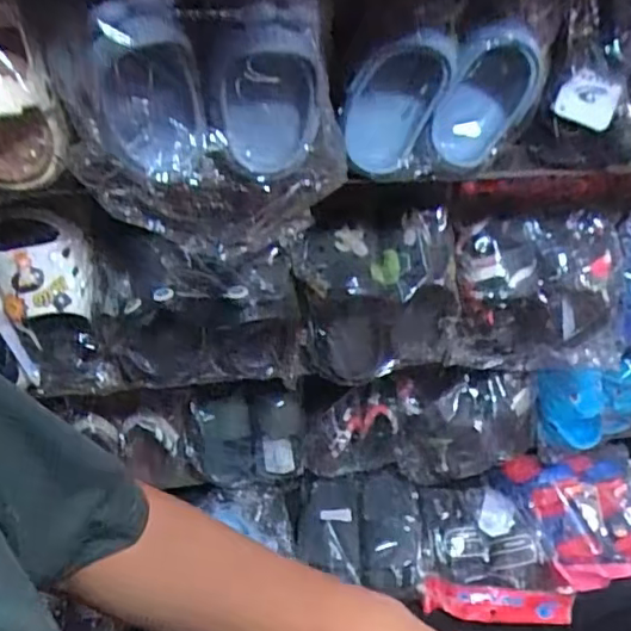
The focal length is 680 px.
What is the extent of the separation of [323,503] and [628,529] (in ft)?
1.414

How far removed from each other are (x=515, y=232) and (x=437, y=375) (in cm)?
23.4

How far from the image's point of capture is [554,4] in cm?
56.6

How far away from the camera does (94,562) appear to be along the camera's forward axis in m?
0.399

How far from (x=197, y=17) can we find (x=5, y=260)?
30.4 cm

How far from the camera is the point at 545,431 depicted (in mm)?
973

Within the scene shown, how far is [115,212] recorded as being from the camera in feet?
1.752

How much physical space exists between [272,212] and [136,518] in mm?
262

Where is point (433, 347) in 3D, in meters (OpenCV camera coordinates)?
(0.126, 0.035, 0.729)

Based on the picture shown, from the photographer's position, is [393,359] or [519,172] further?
[393,359]

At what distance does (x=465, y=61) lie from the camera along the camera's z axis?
53.5cm

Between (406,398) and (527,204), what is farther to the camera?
(406,398)

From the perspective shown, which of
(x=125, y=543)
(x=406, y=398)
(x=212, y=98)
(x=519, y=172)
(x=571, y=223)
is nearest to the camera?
(x=125, y=543)

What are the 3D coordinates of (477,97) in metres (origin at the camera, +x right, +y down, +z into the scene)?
(0.133, -0.179, 0.570)

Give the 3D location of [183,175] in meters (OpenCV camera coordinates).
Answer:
(-0.103, -0.108, 0.526)

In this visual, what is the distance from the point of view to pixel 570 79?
57.8 cm

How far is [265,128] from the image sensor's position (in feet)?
1.760

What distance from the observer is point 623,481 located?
3.260ft

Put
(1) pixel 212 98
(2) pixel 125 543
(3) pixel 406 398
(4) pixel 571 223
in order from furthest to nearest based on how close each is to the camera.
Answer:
1. (3) pixel 406 398
2. (4) pixel 571 223
3. (1) pixel 212 98
4. (2) pixel 125 543

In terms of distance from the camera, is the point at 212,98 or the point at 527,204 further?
the point at 527,204

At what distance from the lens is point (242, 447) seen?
86.0 centimetres

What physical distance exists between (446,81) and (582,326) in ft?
1.134

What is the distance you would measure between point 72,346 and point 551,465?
27.10 inches
